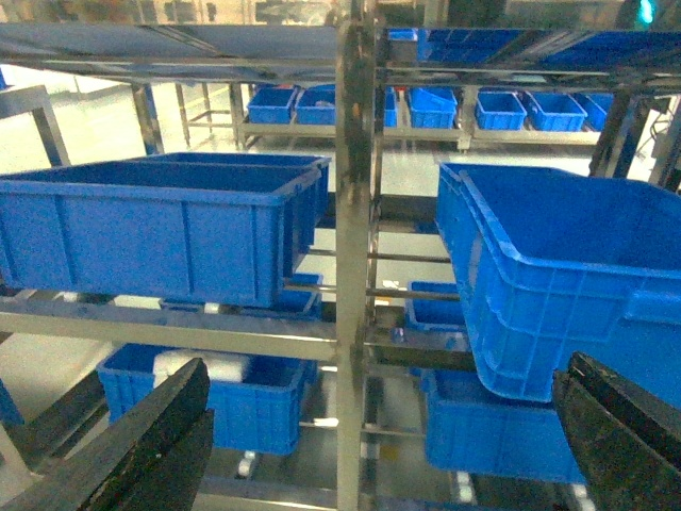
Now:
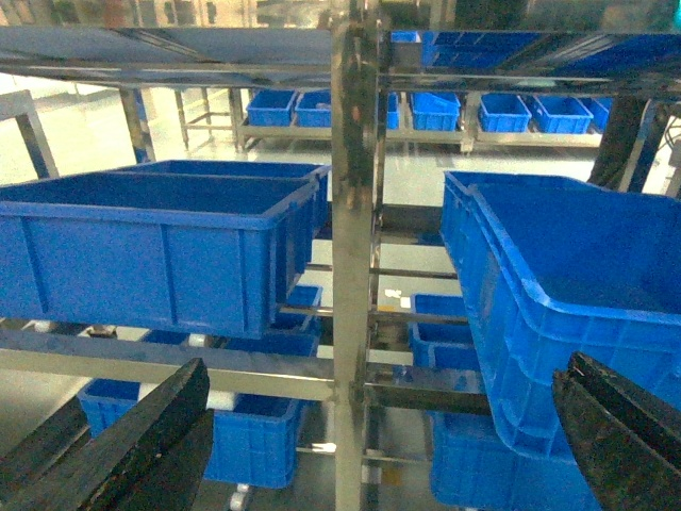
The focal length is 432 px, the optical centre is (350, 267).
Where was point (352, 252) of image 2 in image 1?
[353, 221]
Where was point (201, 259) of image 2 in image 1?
[217, 233]
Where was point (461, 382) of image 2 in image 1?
[450, 342]
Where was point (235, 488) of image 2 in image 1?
[243, 455]
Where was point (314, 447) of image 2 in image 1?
[316, 422]
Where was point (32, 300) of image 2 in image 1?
[62, 273]
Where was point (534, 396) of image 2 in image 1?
[510, 342]
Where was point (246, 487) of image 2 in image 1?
[253, 454]
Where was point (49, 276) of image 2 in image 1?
[78, 250]
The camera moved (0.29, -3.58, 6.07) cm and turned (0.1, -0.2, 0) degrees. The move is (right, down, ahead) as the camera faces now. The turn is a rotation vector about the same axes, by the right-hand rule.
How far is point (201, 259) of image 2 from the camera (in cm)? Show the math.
In image 1: (217, 233)
Lens distortion: small
Without the rotation = (217, 233) rotated by (-0.1, 0.2, 0) degrees = (219, 234)
Disparity in y = 234 - 259 = -25 px
Pixels from centre = 234 - 267 = -33 px
Depth = (focal length × move down - pixels from centre × move ahead) / disparity = (432 × (-3.58) - (-33) × 6.07) / (-25) = (-1546.56 - (-200.31)) / (-25) = -1346.25 / (-25) = 53.9 cm
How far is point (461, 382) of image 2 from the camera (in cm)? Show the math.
In image 1: (450, 342)
Lens distortion: small
Without the rotation = (450, 342) rotated by (-0.1, 0.2, 0) degrees = (452, 343)
Disparity in y = 343 - 382 = -39 px
Pixels from centre = 343 - 267 = 76 px
Depth = (focal length × move down - pixels from centre × move ahead) / disparity = (432 × (-3.58) - 76 × 6.07) / (-39) = (-1546.56 - 461.32) / (-39) = -2007.88 / (-39) = 51.5 cm
